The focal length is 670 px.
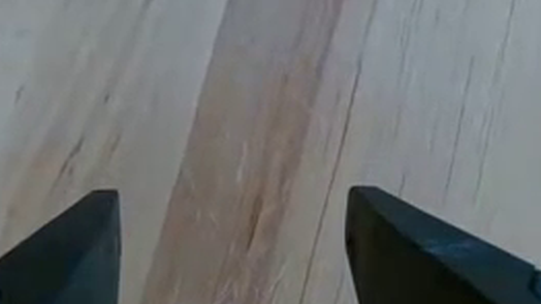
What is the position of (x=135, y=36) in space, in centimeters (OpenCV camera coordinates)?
(-3.5, -3.0, 16.7)

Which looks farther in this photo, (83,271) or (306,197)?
(306,197)

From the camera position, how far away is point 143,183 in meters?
0.165

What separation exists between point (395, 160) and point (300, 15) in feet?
0.148

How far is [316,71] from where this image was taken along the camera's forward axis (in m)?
0.177

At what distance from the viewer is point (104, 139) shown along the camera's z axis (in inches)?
6.43

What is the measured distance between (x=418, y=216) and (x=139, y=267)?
0.282 ft

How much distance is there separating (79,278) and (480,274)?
0.045 meters

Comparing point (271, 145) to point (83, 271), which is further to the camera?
point (271, 145)

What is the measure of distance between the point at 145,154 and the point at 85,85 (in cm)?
2.3

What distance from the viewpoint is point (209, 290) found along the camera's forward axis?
0.167m

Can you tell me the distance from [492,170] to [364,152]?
35mm

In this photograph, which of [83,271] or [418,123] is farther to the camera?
[418,123]

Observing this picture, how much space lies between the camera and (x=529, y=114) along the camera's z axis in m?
0.190

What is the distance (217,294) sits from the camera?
0.548 ft

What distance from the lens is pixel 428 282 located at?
8.3cm

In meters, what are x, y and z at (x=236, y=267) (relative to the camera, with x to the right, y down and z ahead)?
(-0.009, 0.028, 0.169)

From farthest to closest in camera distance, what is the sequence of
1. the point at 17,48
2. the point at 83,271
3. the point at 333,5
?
the point at 333,5 > the point at 17,48 > the point at 83,271

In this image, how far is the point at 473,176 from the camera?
0.607 feet

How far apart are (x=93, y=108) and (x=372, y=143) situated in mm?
72

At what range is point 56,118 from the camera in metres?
0.161

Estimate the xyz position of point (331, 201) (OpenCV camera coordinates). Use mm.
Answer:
(15, 12, 176)

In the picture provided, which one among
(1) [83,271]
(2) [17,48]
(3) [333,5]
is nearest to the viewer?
(1) [83,271]
